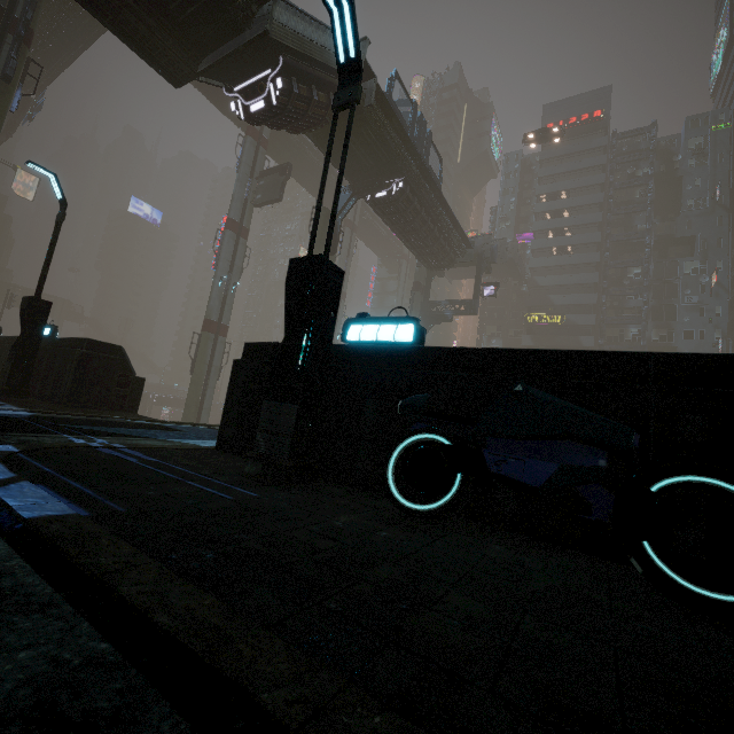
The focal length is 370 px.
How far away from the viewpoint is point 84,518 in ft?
7.72

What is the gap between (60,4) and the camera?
91.6 ft

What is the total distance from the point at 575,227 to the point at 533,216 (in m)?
7.67

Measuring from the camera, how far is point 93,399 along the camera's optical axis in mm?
10594

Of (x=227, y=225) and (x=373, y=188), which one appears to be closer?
(x=373, y=188)

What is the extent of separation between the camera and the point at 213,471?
4570 millimetres

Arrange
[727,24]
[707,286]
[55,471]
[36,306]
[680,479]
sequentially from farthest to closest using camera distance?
[727,24], [707,286], [36,306], [55,471], [680,479]

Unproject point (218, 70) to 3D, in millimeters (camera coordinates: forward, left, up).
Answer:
(15844, 6412, 12799)

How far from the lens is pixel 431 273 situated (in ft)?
130

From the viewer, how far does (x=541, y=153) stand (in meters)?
57.7

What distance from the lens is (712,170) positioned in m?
48.3

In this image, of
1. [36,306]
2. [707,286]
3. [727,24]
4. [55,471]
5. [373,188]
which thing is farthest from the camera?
[727,24]

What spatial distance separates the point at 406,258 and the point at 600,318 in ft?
96.2

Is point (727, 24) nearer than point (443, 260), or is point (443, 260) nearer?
point (443, 260)

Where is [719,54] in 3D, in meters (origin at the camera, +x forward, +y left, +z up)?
(57.38, -55.13, 48.86)

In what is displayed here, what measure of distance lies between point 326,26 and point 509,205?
5178 centimetres

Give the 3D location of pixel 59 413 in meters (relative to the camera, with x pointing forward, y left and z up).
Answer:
(8.42, 7.07, -1.07)

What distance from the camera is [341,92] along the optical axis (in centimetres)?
564

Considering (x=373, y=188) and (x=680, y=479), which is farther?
(x=373, y=188)

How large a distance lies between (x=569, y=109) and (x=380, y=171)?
52.2 metres

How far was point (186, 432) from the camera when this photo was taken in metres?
8.48

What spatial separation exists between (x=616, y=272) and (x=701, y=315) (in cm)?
1127

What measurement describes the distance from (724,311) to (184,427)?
60.5 m
